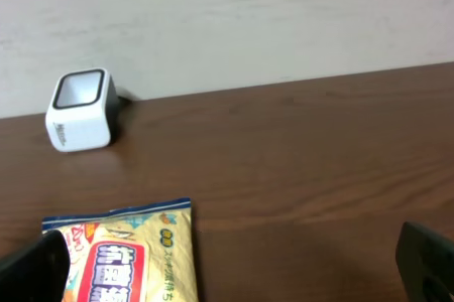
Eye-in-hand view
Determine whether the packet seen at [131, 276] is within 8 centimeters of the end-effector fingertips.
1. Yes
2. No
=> 2.
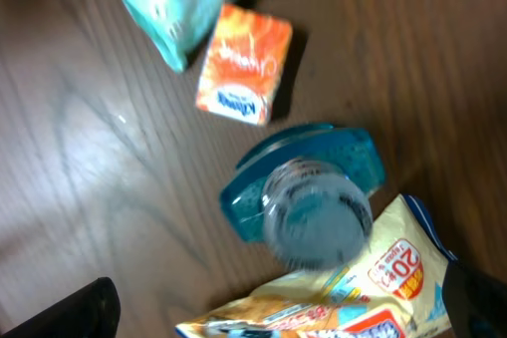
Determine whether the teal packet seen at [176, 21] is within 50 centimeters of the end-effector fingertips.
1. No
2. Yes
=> 2.
